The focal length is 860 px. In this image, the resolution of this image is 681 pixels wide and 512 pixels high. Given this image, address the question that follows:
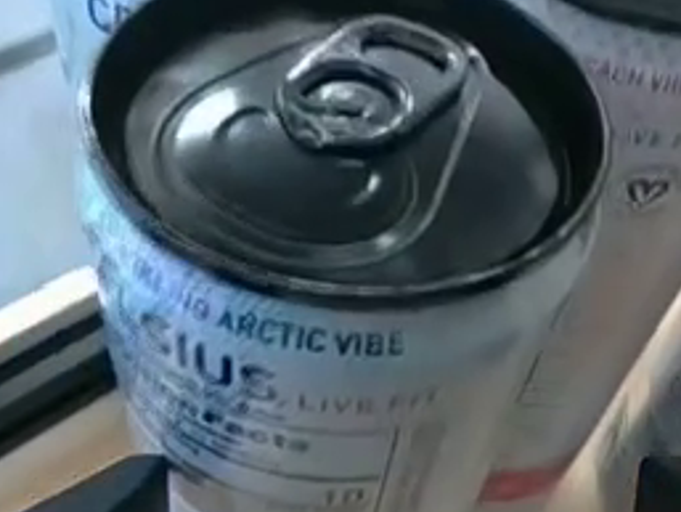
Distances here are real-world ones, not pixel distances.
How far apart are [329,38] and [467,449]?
5.2 centimetres

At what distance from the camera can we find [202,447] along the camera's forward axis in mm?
100

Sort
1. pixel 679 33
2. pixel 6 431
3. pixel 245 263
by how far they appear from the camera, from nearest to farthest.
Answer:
pixel 245 263 → pixel 679 33 → pixel 6 431

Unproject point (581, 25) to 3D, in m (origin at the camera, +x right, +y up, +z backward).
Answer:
(0.031, 0.029, -0.113)

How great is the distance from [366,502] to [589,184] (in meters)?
0.05

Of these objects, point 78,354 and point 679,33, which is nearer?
point 679,33

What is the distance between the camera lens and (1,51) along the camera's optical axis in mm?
1719

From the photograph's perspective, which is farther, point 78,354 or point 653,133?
point 78,354

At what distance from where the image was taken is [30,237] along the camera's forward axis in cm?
140.5

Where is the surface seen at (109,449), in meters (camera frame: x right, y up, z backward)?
(-0.063, -0.053, -0.232)

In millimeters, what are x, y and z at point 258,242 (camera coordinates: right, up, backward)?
(-8, 1, -83)

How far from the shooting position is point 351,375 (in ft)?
0.28

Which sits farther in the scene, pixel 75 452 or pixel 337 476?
pixel 75 452

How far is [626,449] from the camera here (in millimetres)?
212

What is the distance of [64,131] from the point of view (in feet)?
5.18

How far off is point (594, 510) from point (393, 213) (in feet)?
0.57

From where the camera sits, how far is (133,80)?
0.10m

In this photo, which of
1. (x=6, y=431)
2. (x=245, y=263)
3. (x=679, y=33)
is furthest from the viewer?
(x=6, y=431)

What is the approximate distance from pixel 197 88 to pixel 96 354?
0.509 ft

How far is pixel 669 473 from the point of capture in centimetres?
9.7

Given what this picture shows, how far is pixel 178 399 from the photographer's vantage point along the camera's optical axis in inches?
3.79

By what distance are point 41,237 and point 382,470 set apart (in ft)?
4.59

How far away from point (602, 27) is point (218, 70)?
0.05 meters
